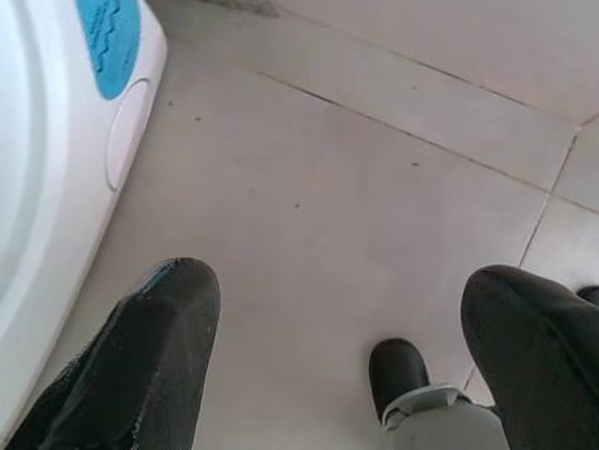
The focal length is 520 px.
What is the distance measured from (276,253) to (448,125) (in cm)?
26.8

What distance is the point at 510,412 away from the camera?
0.085 meters

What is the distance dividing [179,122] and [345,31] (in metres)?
0.241

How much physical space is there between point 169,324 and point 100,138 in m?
0.518

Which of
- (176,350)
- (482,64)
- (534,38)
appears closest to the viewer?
(176,350)

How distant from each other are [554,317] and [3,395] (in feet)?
2.031

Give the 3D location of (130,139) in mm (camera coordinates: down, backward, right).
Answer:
(-101, -635, -202)

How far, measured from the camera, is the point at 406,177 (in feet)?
2.144

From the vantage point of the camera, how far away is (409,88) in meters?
0.661

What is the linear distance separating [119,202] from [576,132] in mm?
581

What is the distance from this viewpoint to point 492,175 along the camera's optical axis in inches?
25.13

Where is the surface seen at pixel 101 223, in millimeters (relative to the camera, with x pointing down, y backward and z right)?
(-1, -630, -237)

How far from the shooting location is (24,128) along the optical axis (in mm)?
431

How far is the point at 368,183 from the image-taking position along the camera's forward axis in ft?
2.163

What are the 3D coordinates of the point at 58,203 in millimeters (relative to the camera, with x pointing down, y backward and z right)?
(-20, -506, -232)

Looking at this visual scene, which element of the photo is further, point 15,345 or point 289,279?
point 289,279

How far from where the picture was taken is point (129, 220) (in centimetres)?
68.4

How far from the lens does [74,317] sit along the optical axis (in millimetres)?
677

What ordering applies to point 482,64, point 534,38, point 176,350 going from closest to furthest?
point 176,350, point 534,38, point 482,64

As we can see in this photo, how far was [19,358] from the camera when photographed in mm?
552

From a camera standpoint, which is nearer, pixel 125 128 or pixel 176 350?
pixel 176 350

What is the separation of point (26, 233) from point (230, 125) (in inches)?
11.62

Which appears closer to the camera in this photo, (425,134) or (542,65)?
(542,65)
